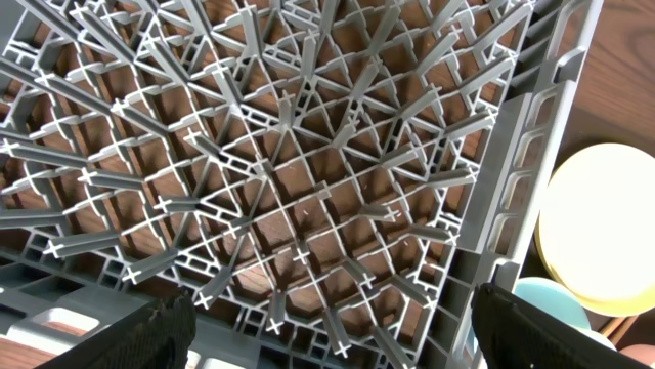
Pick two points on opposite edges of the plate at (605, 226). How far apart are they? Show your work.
Physical size ≈ 18.3 cm
Edge pixels: (594, 145), (594, 312)
Apparent size = 312 - 145 = 167 px
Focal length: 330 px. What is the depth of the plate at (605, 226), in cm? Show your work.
Depth = focal length · physical size / apparent size = 330 · 18.3 / 167 = 36.2 cm
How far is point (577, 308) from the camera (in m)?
0.319
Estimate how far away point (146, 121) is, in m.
0.272
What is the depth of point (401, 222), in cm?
34.9
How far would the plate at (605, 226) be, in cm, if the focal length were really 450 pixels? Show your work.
Depth = focal length · physical size / apparent size = 450 · 18.3 / 167 = 49.3 cm
